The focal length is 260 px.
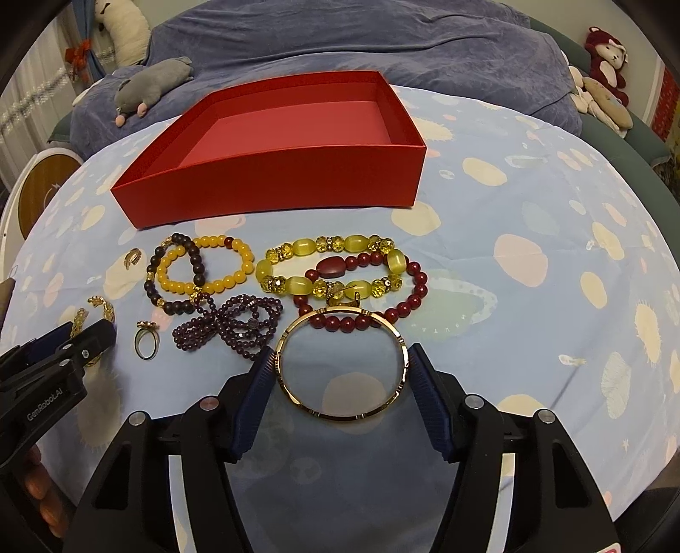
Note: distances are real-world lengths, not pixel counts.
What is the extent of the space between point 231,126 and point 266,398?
1.102ft

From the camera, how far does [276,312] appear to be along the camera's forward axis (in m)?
0.134

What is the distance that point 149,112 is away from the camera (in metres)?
0.645

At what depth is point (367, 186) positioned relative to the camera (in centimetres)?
16.2

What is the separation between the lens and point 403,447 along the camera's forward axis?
9.9cm

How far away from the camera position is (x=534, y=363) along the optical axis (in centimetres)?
11.3

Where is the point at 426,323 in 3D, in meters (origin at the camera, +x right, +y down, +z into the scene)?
(0.044, 0.019, 0.131)

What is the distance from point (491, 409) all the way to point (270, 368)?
88 millimetres

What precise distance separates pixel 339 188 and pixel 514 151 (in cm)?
23.9

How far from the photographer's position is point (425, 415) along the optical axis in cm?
8.6

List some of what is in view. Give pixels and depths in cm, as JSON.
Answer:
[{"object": "blue spotted cloth", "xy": [531, 221], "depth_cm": 17.0}, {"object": "red box", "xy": [272, 179], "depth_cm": 15.5}]

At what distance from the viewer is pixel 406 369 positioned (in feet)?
0.384

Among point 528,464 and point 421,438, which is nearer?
point 528,464

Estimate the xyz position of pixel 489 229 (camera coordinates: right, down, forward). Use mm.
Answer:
(106, -40, 165)

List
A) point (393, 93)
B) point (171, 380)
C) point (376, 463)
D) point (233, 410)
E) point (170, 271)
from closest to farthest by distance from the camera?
point (233, 410) → point (376, 463) → point (171, 380) → point (170, 271) → point (393, 93)

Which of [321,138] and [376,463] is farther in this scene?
[321,138]

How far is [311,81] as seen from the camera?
27.3 cm

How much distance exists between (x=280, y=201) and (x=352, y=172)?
0.053m
